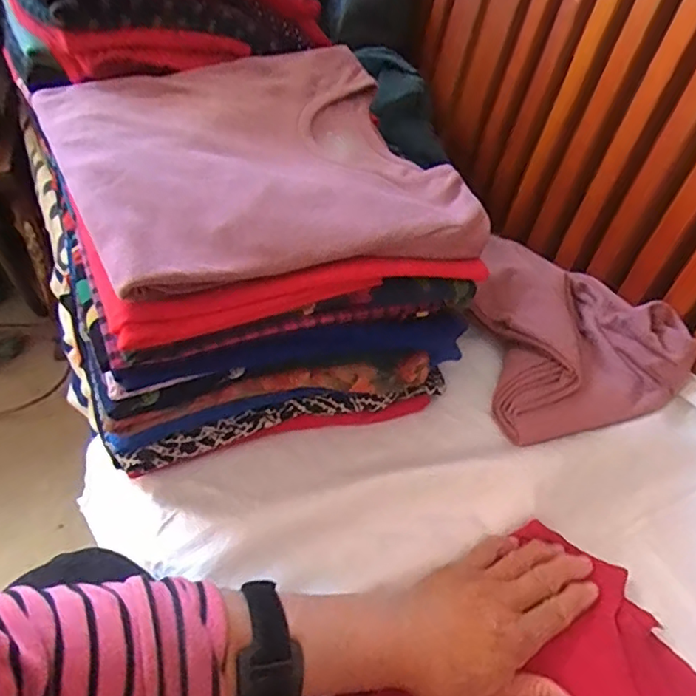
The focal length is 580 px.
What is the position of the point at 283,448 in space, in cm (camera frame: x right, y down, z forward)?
(-5.5, 8.5, 49.1)

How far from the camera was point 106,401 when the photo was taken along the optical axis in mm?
423

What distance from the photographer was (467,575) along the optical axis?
1.325 ft

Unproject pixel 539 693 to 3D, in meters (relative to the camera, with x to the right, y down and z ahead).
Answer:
(0.120, 0.216, 0.362)

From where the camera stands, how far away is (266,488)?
46.0 cm

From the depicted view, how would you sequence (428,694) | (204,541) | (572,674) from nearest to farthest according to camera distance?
(428,694) < (572,674) < (204,541)

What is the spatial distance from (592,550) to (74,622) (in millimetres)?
373

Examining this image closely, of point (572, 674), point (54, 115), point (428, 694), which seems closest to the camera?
point (428, 694)

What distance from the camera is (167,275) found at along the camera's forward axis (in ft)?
1.189

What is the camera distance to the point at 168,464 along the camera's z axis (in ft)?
1.528

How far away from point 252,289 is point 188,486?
0.180 meters

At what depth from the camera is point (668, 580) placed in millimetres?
440

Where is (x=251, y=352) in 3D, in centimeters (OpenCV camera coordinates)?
(-7.1, 0.4, 42.5)

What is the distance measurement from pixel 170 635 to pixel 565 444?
1.157 ft

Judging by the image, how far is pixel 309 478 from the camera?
1.541 ft

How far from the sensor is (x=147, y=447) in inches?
17.59

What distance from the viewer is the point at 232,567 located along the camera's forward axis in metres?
0.417

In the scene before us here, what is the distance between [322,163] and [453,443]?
0.873ft

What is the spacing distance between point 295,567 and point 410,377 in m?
0.176

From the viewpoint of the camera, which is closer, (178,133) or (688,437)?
(178,133)

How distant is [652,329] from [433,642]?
1.158 feet

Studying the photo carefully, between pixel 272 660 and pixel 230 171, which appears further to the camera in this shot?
pixel 230 171

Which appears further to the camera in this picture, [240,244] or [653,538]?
[653,538]
